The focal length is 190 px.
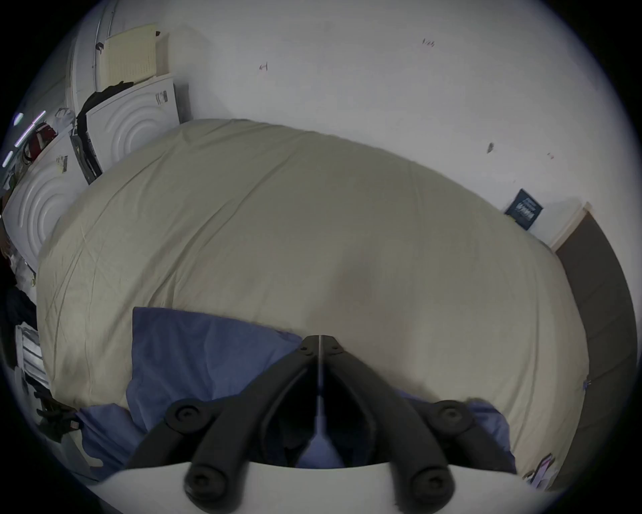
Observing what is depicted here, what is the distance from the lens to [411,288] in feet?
0.778

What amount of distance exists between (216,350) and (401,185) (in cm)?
47.5

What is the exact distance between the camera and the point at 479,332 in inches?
7.91

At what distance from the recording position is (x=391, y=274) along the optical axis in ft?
0.813

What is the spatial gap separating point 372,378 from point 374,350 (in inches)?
5.29

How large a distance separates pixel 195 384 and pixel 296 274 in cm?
17.3

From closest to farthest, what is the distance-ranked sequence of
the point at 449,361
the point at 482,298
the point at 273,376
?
the point at 273,376, the point at 449,361, the point at 482,298

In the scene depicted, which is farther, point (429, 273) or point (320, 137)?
point (320, 137)

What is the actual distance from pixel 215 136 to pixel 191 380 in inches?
28.02

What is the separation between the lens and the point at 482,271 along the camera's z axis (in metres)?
0.273

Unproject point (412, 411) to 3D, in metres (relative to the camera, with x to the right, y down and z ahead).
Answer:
(0.030, 0.051, 0.044)

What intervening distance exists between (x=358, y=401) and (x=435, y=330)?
203 millimetres

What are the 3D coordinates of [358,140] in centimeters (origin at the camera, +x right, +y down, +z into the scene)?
(15.2, -46.7, 66.3)

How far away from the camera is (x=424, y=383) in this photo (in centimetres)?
16.2

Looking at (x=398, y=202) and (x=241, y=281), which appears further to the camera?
(x=398, y=202)

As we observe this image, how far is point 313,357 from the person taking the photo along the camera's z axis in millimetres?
85

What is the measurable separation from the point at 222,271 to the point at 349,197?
0.838ft

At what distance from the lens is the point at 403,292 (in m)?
0.232

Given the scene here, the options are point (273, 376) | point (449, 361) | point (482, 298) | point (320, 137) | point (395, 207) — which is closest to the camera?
point (273, 376)

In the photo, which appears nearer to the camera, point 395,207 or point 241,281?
point 241,281

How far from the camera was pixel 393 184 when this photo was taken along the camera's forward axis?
406 millimetres

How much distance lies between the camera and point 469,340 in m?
0.194

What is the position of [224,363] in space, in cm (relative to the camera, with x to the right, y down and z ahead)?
(-9.6, 10.6, 15.4)
